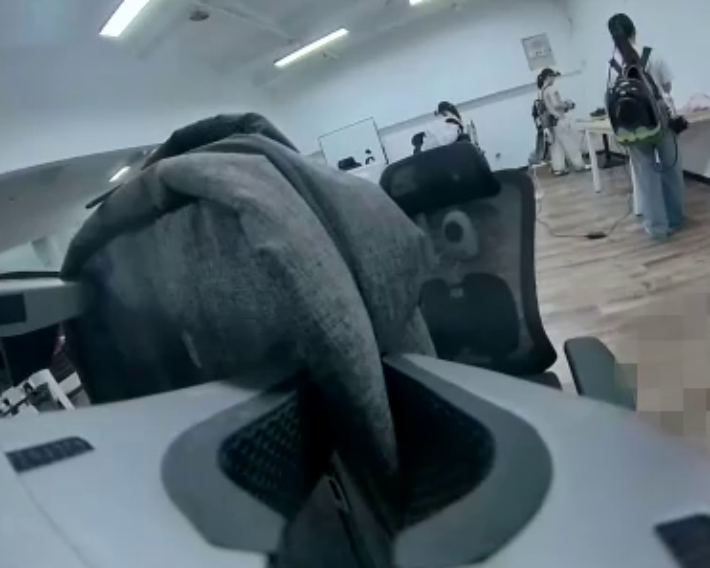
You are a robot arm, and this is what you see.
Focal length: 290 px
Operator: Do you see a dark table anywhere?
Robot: No.
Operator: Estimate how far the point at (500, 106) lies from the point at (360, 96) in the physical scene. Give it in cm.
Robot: 262
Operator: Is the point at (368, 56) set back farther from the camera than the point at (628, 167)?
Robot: Yes.
